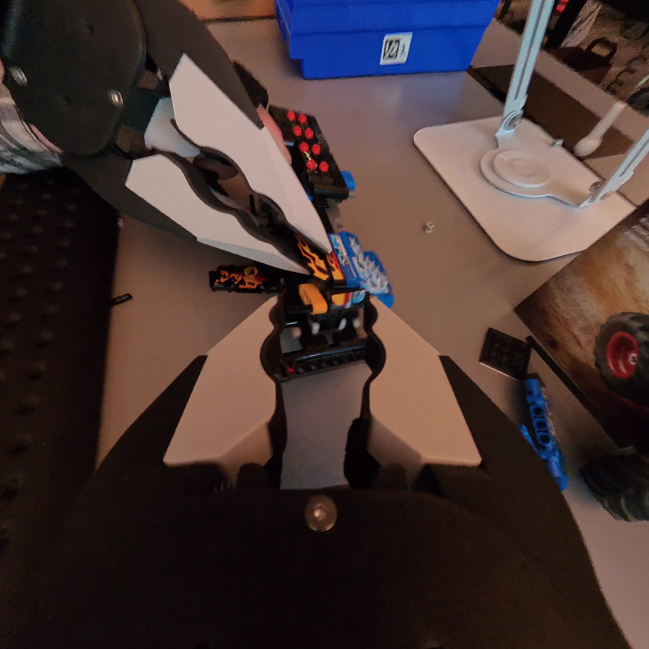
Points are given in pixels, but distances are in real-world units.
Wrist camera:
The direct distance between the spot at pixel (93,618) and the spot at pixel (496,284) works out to 28.0 cm.
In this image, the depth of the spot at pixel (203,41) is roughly 11.3 cm.
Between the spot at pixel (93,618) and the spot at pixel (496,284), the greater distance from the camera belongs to the spot at pixel (496,284).
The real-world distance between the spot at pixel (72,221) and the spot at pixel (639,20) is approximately 222.1 cm.
